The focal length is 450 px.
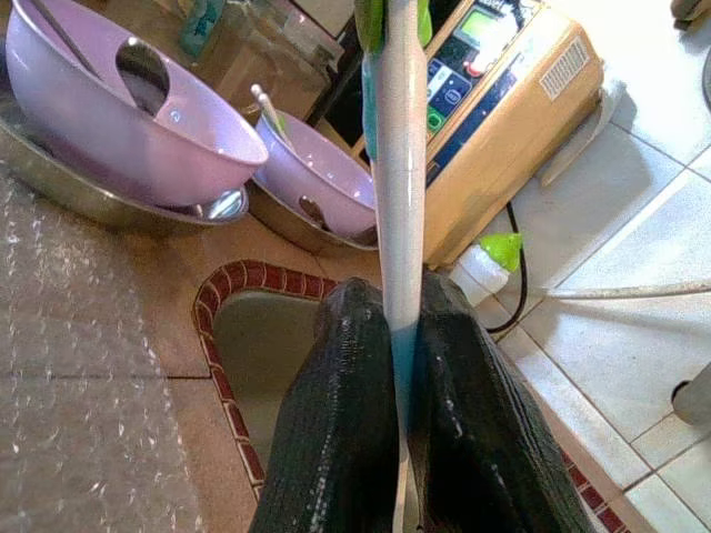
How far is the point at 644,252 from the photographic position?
0.465m

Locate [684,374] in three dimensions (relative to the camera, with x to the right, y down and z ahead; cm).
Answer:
(31.7, 11.0, 42.3)

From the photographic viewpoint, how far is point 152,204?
0.236 meters

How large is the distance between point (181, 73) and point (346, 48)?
9.99 inches

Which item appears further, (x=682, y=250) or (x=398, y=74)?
(x=682, y=250)

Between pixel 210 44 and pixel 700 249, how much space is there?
1.815 feet

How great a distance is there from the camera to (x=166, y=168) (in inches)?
8.44

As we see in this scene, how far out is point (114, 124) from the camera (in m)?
0.197

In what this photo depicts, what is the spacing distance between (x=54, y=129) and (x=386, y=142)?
0.626ft

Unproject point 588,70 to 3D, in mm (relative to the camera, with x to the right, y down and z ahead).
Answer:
(226, -184, 426)

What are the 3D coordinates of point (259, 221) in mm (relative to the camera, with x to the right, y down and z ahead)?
(-76, -31, 358)

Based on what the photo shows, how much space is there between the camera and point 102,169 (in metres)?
0.207

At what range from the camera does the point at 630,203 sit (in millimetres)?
483

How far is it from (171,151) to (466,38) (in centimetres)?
35.9

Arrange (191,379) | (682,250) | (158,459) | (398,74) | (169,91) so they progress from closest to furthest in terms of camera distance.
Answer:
(398,74), (158,459), (191,379), (169,91), (682,250)

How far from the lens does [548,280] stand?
51.7 cm

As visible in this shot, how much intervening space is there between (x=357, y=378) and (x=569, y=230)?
51.8 centimetres

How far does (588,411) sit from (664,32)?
42.6 centimetres

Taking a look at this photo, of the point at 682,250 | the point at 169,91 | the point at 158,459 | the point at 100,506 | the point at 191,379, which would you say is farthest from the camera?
the point at 682,250

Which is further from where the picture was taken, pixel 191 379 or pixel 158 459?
pixel 191 379

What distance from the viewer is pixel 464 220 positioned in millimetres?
500

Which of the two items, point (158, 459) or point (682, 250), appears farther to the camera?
point (682, 250)

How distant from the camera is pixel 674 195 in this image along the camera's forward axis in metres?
0.460
